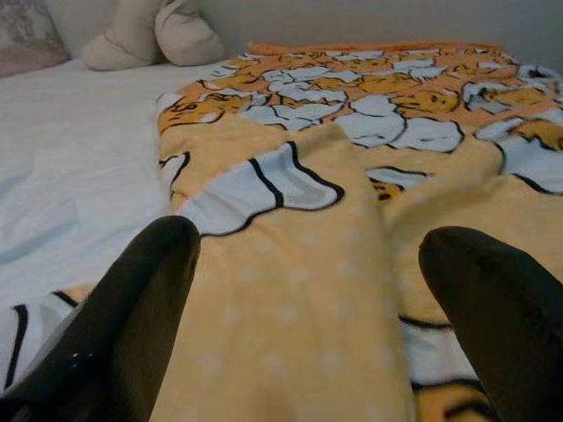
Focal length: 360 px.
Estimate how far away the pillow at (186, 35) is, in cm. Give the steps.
Physical span ≈ 16.7 cm
Edges: (163, 53), (204, 22)
Apparent span = √((204 − 163)² + (53 − 22)²) = 51 px
Distance from the camera = focal length × physical span / apparent span = 360 × 16.7 / 51 = 117.9 cm
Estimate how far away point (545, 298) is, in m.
0.06
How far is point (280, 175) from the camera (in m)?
0.30
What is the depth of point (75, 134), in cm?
62.4
